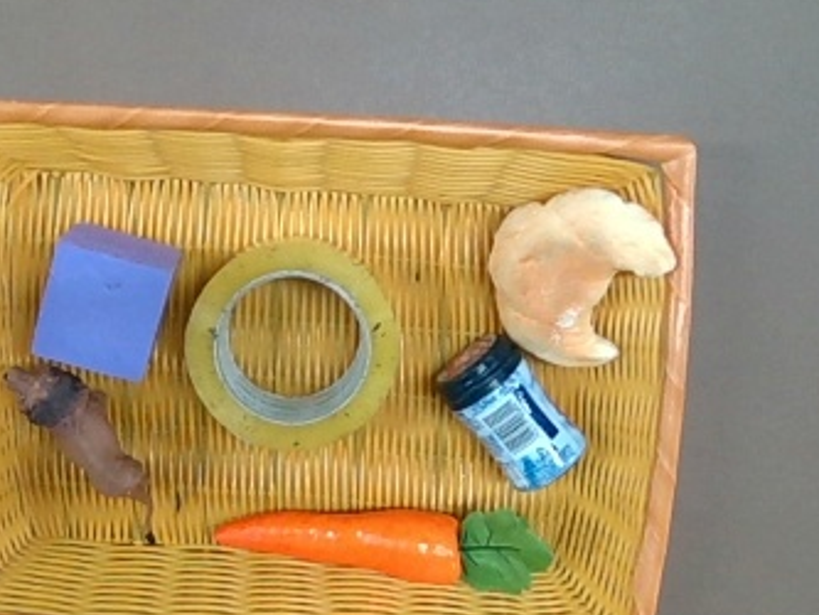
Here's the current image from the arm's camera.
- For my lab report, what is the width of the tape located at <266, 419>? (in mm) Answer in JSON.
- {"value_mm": 109}
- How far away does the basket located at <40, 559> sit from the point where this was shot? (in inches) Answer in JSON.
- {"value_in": 21.9}
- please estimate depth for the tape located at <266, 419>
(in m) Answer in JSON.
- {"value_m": 0.507}
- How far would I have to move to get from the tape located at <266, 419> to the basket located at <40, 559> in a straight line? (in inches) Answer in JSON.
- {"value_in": 6.5}
